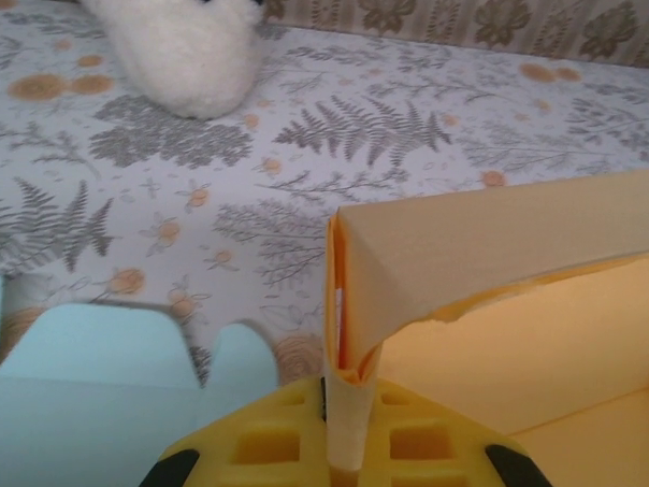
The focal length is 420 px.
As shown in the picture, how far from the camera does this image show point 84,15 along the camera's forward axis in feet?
1.430

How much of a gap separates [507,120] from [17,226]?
412mm

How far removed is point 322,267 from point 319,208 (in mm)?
52

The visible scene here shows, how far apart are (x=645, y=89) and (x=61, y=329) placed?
0.614 metres

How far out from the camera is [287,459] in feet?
0.234

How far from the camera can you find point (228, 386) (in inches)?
8.61

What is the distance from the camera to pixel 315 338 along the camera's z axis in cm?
24.2

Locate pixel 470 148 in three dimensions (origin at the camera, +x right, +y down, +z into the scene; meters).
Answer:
(0.130, -0.084, 0.370)

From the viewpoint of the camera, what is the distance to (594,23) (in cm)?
50.3

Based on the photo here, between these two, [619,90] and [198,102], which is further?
[619,90]

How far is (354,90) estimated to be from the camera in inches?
15.96

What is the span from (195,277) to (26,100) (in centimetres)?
22.9

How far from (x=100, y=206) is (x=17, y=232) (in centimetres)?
4.9

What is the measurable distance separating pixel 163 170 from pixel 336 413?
29.0 centimetres

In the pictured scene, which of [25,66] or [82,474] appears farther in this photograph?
[25,66]

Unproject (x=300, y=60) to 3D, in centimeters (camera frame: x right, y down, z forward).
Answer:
(-2.4, -18.6, 42.8)

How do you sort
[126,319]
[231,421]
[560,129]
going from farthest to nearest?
[560,129], [126,319], [231,421]

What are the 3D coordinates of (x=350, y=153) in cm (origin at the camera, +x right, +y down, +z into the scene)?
(2.2, -7.5, 34.8)

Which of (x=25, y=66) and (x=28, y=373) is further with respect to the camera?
(x=25, y=66)

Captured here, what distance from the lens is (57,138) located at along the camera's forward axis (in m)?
0.321

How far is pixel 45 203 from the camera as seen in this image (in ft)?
0.923

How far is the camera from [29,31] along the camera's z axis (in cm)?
40.5

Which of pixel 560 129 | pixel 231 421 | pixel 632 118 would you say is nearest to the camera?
pixel 231 421
